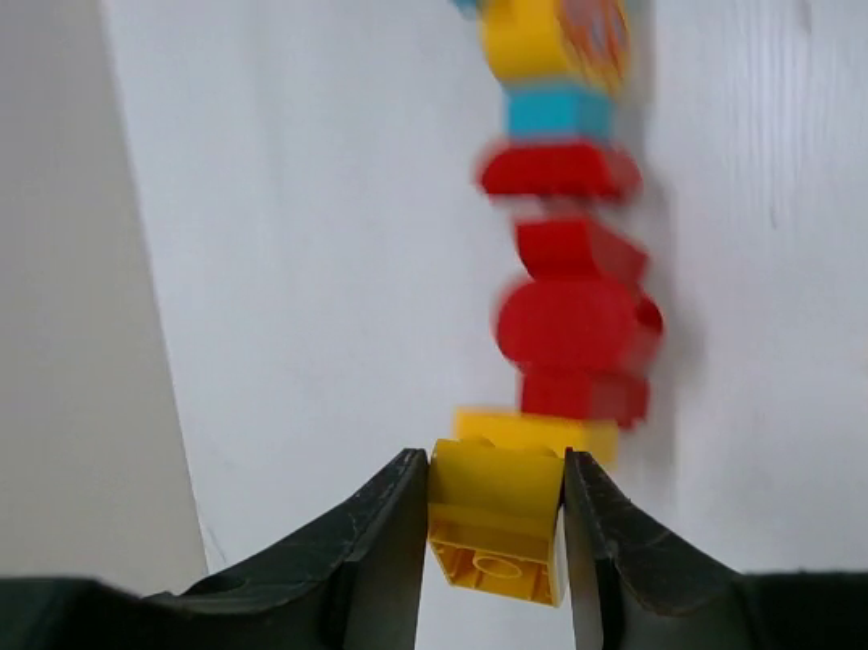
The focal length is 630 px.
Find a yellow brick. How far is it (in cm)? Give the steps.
Pixel: (505, 428)
Opposite edges: (456, 425), (617, 445)
Span in the image = √((617 − 456)² + (445 − 425)²) = 162 px
True span ≈ 6.9 cm
Distance from the camera = focal length × true span ÷ span in the image = 630 × 6.9 ÷ 162 = 26.8 cm
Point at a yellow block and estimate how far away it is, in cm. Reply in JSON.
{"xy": [534, 39], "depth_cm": 22.1}
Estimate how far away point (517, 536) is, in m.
0.137
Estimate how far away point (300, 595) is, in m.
0.067
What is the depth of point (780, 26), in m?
0.230
